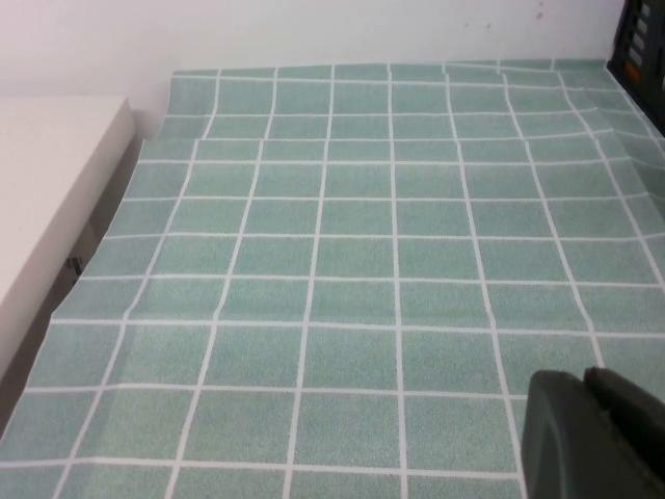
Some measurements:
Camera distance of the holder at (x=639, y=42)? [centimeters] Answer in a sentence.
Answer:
The z-distance from the camera to the holder at (x=639, y=42) is 52 centimeters.
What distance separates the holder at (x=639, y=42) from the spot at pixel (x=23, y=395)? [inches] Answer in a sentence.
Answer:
The vector from the holder at (x=639, y=42) to the spot at pixel (x=23, y=395) has a length of 20 inches.
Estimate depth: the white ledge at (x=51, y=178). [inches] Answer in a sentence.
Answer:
Measured from the camera, the white ledge at (x=51, y=178) is 18 inches away.
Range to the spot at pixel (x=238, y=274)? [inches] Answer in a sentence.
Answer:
The range from the camera to the spot at pixel (x=238, y=274) is 15 inches.
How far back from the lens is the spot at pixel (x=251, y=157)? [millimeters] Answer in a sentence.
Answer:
From the lens, the spot at pixel (x=251, y=157) is about 473 millimeters away.
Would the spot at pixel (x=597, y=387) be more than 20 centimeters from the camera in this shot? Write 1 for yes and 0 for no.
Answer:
0
